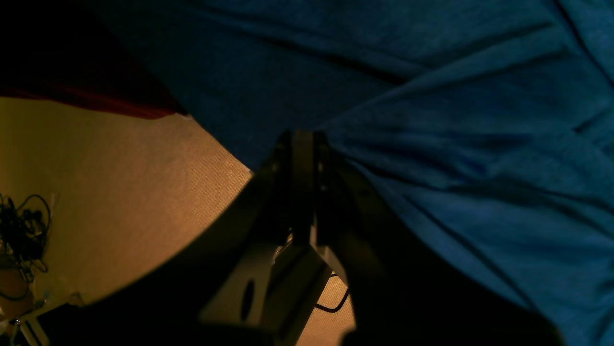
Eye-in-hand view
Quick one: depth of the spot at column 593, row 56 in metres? 0.138m
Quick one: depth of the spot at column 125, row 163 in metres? 1.155m
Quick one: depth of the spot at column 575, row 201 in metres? 0.146m
